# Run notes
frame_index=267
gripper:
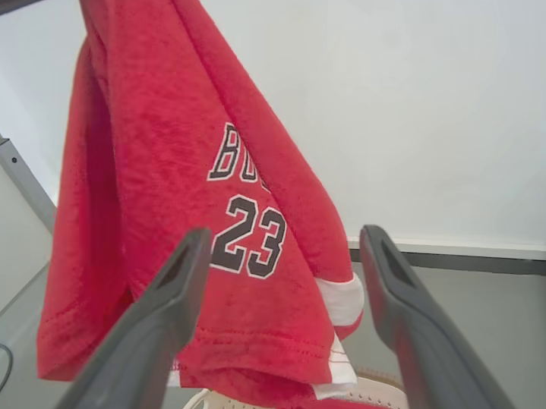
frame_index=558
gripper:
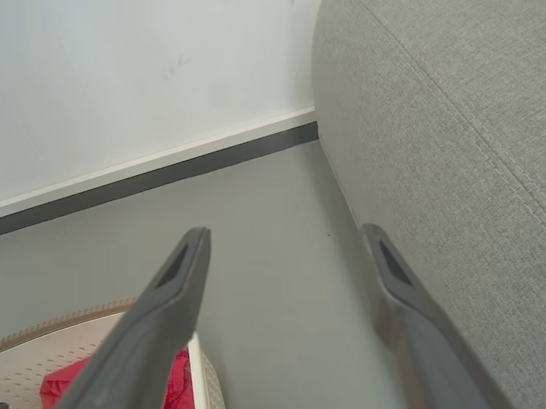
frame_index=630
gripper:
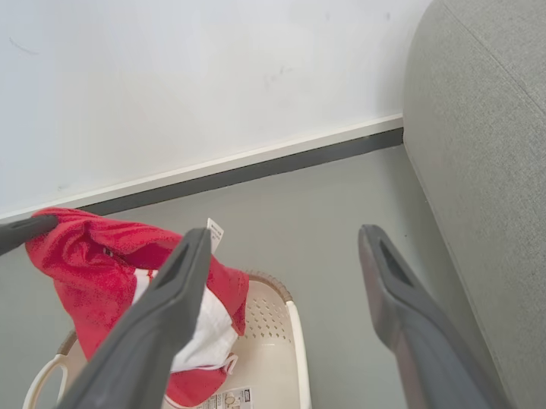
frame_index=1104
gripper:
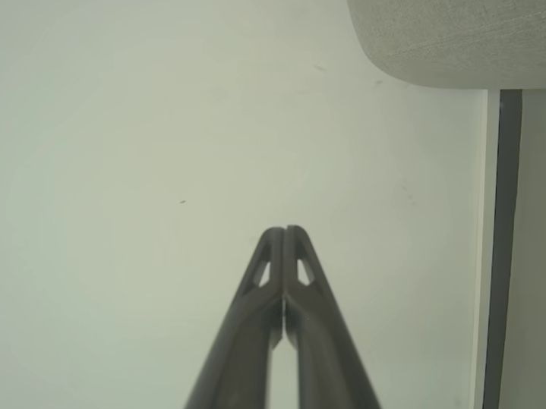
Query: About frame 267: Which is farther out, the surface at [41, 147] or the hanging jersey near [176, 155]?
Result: The surface at [41, 147] is farther.
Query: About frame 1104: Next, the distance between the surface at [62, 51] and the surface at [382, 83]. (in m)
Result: 0.462 m or so.
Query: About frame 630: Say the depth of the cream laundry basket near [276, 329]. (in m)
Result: I'd estimate 0.468 m.
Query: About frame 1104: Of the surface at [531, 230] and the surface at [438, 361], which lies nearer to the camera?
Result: The surface at [531, 230], I think.
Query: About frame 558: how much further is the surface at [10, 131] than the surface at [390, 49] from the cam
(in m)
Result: Depth difference is 0.283 m.
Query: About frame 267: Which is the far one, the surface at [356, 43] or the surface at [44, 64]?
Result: The surface at [44, 64], by depth.
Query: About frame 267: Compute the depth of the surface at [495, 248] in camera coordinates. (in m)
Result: Roughly 0.616 m from the viewpoint.
